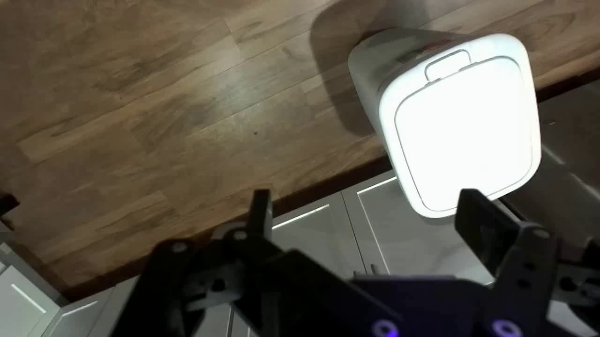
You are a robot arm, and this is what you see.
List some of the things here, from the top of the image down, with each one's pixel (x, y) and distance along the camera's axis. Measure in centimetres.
white trash can: [450, 113], 70.1 cm
gray cabinet: [562, 196], 97.5 cm
gray cabinet: [322, 229], 127.9 cm
gray cabinet: [392, 238], 111.1 cm
gray cabinet: [26, 311], 148.0 cm
gray cabinet: [77, 319], 150.7 cm
gray cabinet: [106, 321], 141.5 cm

